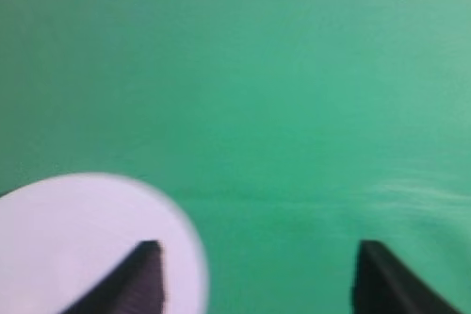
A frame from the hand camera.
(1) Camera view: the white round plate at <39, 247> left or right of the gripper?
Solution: left
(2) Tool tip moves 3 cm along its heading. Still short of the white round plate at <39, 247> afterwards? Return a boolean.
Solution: True
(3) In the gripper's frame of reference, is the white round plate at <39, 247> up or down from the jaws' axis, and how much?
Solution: Down: 3.4 cm
